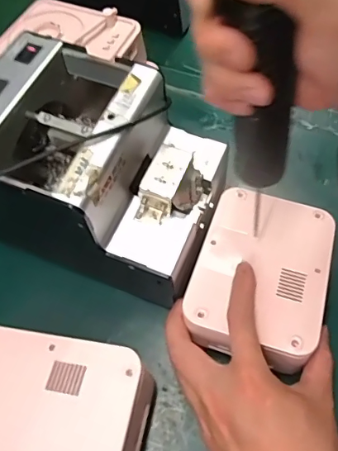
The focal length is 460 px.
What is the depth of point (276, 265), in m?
0.34
